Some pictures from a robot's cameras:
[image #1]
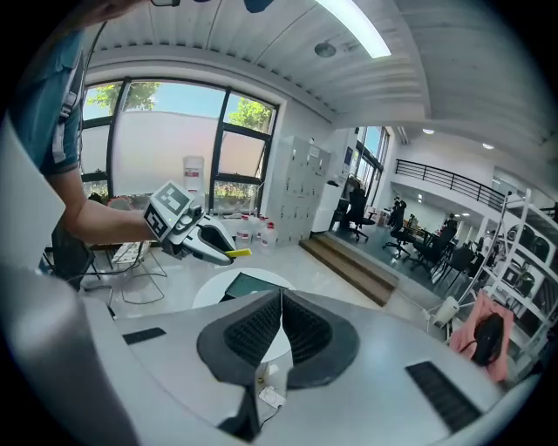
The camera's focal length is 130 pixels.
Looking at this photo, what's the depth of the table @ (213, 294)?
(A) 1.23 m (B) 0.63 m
B

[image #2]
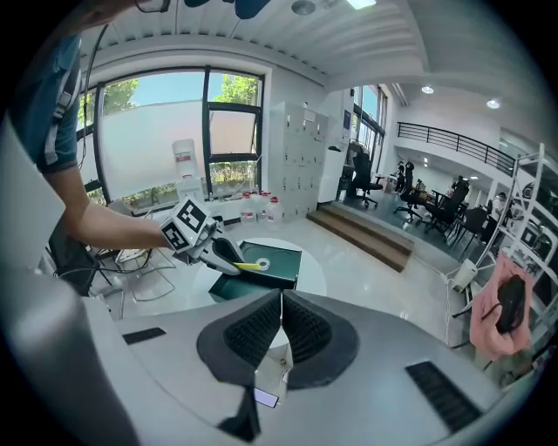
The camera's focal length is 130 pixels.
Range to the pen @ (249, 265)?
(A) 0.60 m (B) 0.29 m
B

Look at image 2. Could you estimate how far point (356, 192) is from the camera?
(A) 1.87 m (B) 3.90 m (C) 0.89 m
B

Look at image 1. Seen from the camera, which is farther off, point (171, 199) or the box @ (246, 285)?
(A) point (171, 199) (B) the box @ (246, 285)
B

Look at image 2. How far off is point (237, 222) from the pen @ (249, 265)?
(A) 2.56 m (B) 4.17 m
A

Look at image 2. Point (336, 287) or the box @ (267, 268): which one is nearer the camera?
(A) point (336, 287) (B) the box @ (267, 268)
B

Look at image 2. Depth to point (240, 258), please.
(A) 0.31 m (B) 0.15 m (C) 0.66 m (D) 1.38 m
A

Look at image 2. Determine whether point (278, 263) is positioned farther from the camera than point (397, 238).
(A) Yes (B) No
B

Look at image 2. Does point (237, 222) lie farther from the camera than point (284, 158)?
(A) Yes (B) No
A

